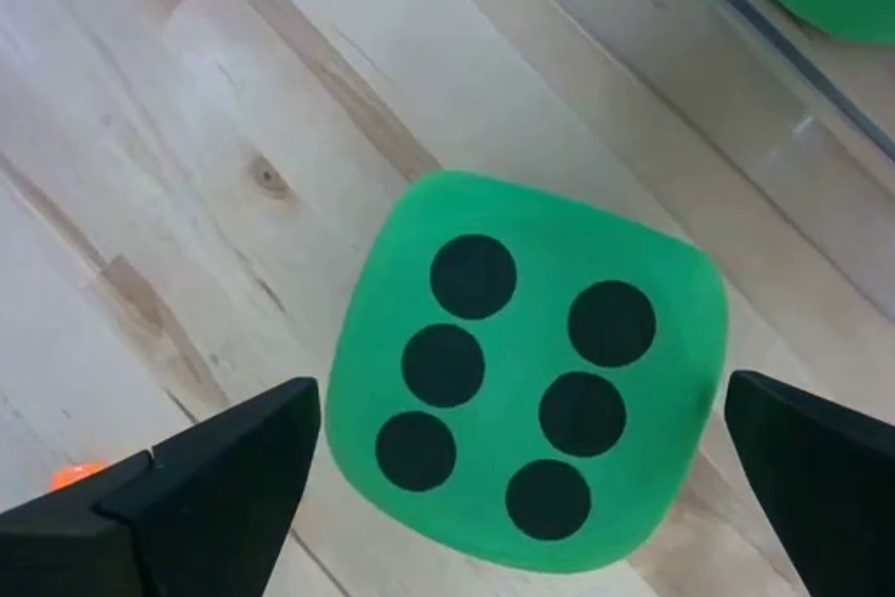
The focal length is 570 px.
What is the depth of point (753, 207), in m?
0.183
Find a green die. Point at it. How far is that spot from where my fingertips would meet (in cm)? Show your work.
Where the fingertips would meet: at (536, 409), depth ≈ 10.9 cm
Green die: at (521, 376), depth ≈ 11.4 cm
Ahead = object depth - fingertip depth = 11.4 - 10.9 = 0.5 cm
Right of the fingertips ≈ -0.2 cm
Down from the fingertips ≈ -0.6 cm
Straight-line distance = sqrt(ahead^2 + right^2 + down^2) = sqrt(0.5^2 + (-0.2)^2 + (-0.6)^2) = 0.8 cm
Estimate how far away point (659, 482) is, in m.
0.113
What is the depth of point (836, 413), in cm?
8.7
